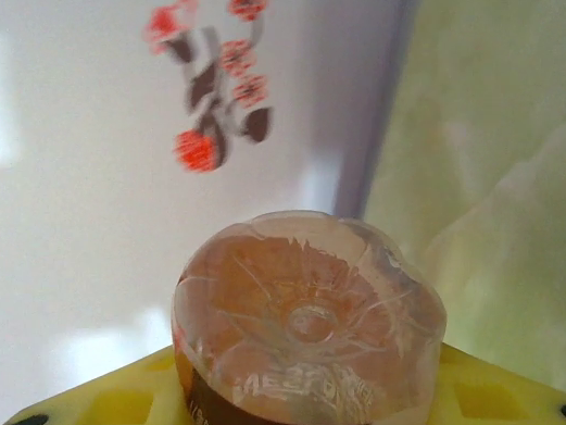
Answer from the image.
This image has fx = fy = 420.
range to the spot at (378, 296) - 7.3 centimeters
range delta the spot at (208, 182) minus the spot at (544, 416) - 11.1 centimeters
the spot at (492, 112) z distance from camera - 10.9 centimeters
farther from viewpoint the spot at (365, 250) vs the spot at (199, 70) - The spot at (199, 70)
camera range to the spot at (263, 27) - 14.5 centimeters
